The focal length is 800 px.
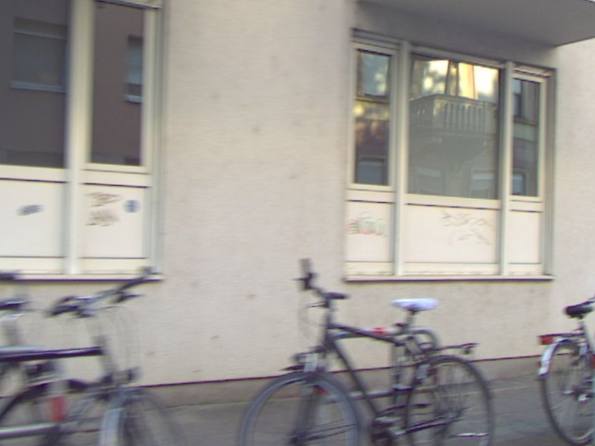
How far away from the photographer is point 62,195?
560cm

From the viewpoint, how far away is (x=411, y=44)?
7513mm

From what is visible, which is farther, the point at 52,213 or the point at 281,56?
the point at 281,56

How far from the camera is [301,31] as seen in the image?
6.72 metres

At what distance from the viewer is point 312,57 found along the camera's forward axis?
6763mm

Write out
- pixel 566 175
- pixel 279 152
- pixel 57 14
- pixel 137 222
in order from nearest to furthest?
pixel 57 14, pixel 137 222, pixel 279 152, pixel 566 175

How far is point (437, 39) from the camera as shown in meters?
7.67

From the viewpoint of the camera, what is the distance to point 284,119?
21.7 ft

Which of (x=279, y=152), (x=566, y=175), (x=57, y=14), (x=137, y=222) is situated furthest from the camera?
(x=566, y=175)

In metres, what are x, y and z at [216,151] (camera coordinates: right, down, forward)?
(-0.65, -0.54, 6.23)

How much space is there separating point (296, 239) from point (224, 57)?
1546 millimetres

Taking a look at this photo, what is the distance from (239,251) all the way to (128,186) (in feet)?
3.42

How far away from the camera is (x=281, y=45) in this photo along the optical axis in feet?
21.6

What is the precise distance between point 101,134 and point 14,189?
3617mm

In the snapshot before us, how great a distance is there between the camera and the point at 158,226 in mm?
5978

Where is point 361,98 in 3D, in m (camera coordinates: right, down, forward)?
(0.95, -1.82, 12.18)

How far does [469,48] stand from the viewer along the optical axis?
26.1 ft

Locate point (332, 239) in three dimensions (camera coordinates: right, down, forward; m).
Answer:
(0.29, 0.14, 6.92)

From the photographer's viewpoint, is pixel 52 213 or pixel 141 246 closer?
pixel 52 213

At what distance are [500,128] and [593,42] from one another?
1.75 metres

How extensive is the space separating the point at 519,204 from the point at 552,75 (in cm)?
135

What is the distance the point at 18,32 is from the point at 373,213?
3465mm

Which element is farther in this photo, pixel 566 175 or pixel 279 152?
pixel 566 175
